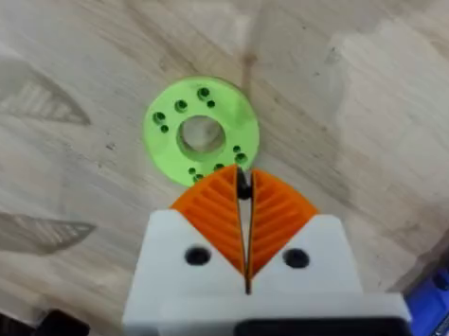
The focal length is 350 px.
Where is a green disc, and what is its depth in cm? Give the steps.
Location: (200, 96)
Edges: (145, 144), (254, 113)
Apparent span = √((254 − 145)² + (144 − 113)²) = 113 px
Actual span ≈ 8.7 cm
Depth = focal length × actual span / apparent span = 350 × 8.7 / 113 = 26.9 cm
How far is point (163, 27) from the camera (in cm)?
24.7
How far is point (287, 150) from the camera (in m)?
0.29
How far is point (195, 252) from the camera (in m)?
0.14
